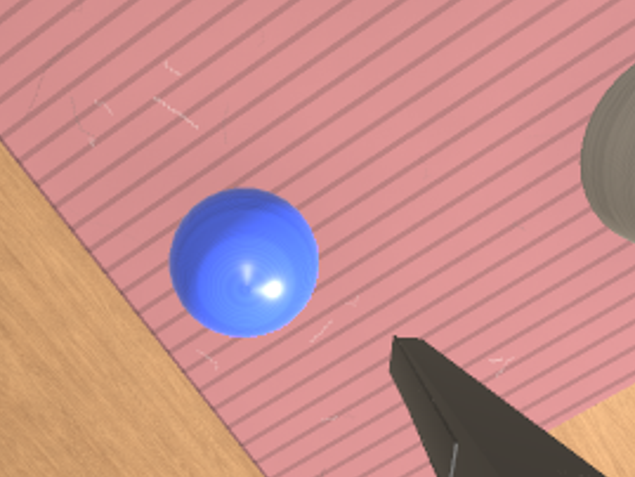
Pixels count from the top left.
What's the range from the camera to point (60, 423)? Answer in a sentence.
It's roughly 120 cm from the lens.
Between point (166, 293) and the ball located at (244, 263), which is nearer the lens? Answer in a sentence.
It's the ball located at (244, 263).
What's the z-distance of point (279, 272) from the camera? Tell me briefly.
Roughly 17 cm.
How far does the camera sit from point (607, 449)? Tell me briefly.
Depth: 139 cm.
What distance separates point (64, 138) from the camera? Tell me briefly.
Roughly 20 cm.
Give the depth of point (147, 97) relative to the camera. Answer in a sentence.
It's about 20 cm away.
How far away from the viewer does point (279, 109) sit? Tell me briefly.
Looks like 20 cm.
